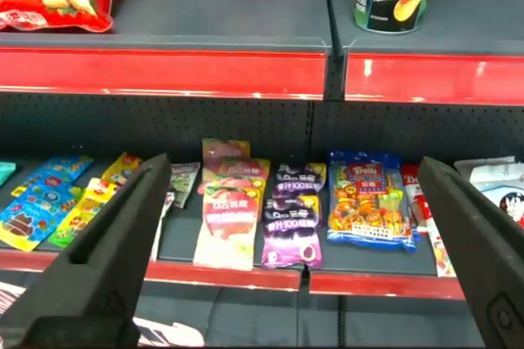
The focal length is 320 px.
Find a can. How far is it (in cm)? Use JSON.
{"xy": [382, 16], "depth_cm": 28.8}
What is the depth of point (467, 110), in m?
0.648
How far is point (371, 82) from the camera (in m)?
0.275
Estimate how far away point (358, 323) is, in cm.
91.1
